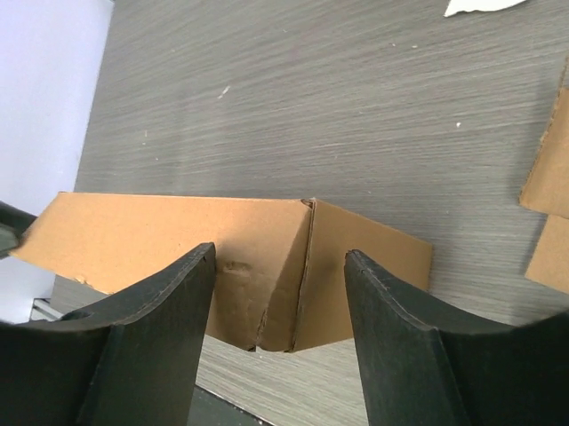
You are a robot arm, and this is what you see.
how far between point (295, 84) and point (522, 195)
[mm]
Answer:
255 mm.
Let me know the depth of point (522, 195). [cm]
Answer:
24.5 cm.
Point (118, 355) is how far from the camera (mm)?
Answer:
62 mm.
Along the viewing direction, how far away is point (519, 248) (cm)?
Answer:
24.2 cm.
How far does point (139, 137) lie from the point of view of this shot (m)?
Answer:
0.590 m.
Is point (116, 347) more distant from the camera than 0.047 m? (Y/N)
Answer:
Y.
